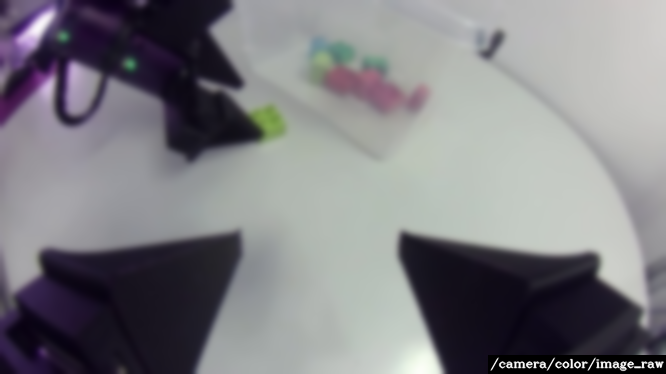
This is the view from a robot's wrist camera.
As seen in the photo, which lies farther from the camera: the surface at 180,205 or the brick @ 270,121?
the brick @ 270,121

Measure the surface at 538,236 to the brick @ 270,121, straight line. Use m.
About 0.351 m.

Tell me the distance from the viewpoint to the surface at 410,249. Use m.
Estimated at 0.098 m.

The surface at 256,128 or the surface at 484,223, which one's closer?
Looks like the surface at 256,128.

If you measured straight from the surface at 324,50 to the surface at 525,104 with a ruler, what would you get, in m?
Approximately 0.439 m.

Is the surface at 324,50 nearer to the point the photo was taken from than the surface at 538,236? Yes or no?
Yes

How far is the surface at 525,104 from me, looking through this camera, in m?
I'd say 0.418 m.

